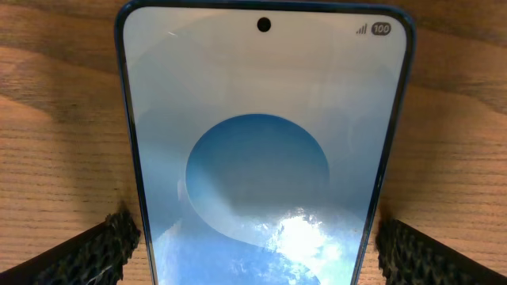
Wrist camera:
- up or down in the cam view to aim at the phone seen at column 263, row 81
= up
- How far must I translate sideways so my jaws align with the phone? [m] Just the number. Use signs: + is right.
= 0.003
